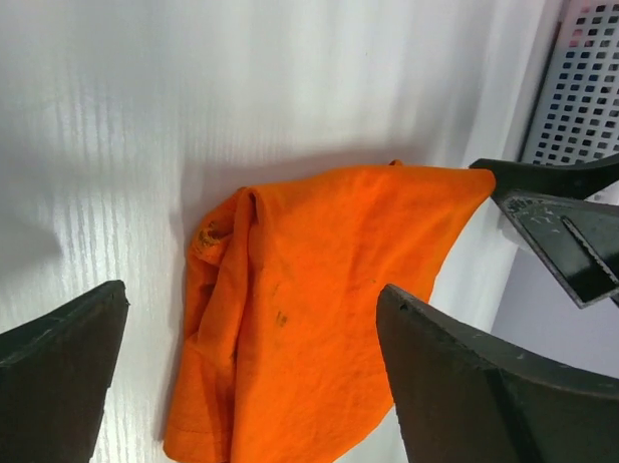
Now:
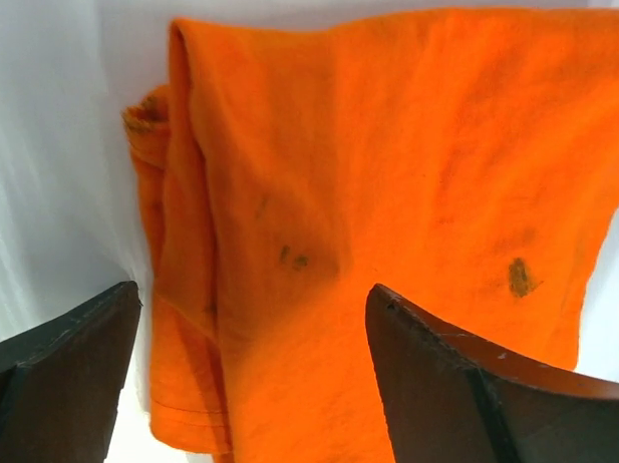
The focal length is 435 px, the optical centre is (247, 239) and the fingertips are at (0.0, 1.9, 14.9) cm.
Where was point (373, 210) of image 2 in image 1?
[320, 284]
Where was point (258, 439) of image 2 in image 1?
[247, 447]
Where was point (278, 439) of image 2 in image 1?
[256, 446]
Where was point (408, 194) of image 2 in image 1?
[338, 273]
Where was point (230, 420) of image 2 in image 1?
[233, 434]
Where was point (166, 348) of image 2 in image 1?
[190, 386]
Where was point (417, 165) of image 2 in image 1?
[343, 256]
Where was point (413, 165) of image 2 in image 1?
[341, 256]
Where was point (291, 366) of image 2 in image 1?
[270, 392]
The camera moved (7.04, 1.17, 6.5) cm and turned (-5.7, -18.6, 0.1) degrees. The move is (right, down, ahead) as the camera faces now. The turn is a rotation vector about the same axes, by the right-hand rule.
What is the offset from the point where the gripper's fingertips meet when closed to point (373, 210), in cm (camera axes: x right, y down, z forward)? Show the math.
Same point in image 1: (320, 284)
Lens distortion: small
With the camera's turn undone = (320, 284) rotated by (5.7, 18.6, -0.1) degrees = (479, 243)
Shift in x = 479 − 373 = 106 px
Pixels from centre = 479 − 247 = 232 px
Depth = (focal length × move right − pixels from centre × move ahead) / shift = (435 × 7.04 − 232 × 6.5) / 106 = (3062.4 − 1508) / 106 = 1554.4 / 106 = 14.7 cm
Right of the camera = (x − centre x) × depth / focal length = (373 − 247) × 14.7 / 435 = 4.3 cm
Down from the camera = (y − centre y) × depth / focal length = (210 − 239) × 14.7 / 435 = -1.0 cm
Offset = (right, down, depth) − fingertips = (4.3, -1.0, 14.7) − (0.0, 1.9, 14.9) = (4.3, -2.9, -0.2) cm
Would closing now pinch that exact spot? no
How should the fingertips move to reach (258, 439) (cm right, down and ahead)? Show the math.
Same point in image 1: (247, 447)
Lens distortion: small
With the camera's turn undone = (247, 447) rotated by (5.7, 18.6, -0.1) degrees = (391, 405)
Shift in x = 391 − 258 = 133 px
Pixels from centre = 391 − 247 = 144 px
Depth = (focal length × move right − pixels from centre × move ahead) / shift = (435 × 7.04 − 144 × 6.5) / 133 = (3062.4 − 936) / 133 = 2126.4 / 133 = 16.0 cm
Right of the camera = (x − centre x) × depth / focal length = (258 − 247) × 16.0 / 435 = 0.4 cm
Down from the camera = (y − centre y) × depth / focal length = (439 − 239) × 16.0 / 435 = 7.4 cm
Offset = (right, down, depth) − fingertips = (0.4, 7.4, 16.0) − (0.0, 1.9, 14.9) = (0.4, 5.5, 1.1) cm
Would closing now pinch that exact spot? no
